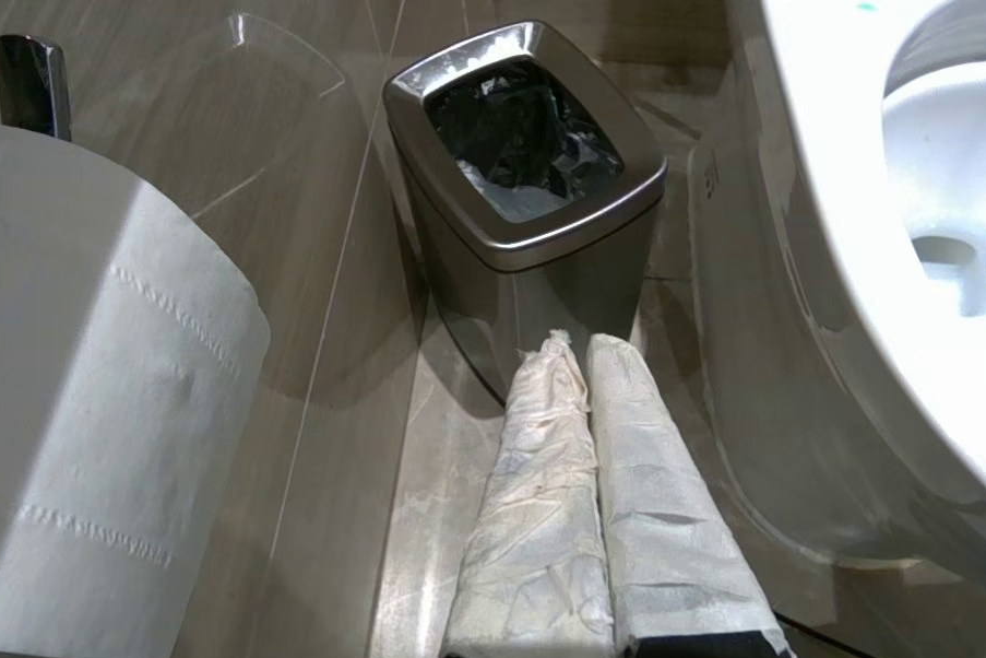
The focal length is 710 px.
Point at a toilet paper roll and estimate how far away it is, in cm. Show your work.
Position in the image: (11, 394)
Opposite edges: (4, 652), (63, 139)
Size in the image = sqrt((63 - 4)^2 + (652 - 139)^2) = 516 px
Physical size ≈ 10.0 cm
Distance from the camera = focal length * physical size / size in the image = 710 * 10.0 / 516 = 13.8 cm
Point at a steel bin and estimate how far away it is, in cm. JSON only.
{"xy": [524, 164], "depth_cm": 66.1}
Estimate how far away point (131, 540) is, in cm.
14.7
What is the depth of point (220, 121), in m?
0.335
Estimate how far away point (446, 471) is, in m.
0.738
